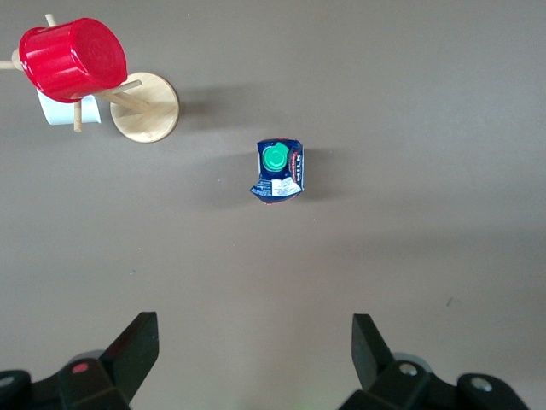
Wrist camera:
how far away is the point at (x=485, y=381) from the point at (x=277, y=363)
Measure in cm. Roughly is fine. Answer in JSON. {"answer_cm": 64}
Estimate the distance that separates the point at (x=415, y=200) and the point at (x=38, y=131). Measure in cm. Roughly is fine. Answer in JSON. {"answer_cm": 72}
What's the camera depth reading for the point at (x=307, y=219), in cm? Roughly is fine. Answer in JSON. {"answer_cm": 63}
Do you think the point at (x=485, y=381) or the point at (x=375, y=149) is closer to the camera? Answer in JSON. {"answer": "point at (x=485, y=381)"}
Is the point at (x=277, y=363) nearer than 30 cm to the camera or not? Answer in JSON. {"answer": false}
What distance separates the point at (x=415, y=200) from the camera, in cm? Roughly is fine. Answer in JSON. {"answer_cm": 61}
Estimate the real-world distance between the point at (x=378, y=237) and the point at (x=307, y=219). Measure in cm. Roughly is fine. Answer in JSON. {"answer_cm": 14}
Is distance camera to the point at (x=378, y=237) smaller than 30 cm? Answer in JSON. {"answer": false}
